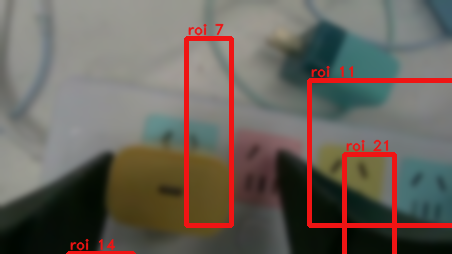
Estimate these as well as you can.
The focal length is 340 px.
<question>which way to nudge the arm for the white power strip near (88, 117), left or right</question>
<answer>left</answer>
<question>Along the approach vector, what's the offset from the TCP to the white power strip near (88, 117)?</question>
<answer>around 1.7 cm</answer>
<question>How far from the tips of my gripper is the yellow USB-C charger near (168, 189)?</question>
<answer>around 3.4 cm</answer>
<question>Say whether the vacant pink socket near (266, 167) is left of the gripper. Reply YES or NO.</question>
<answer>NO</answer>
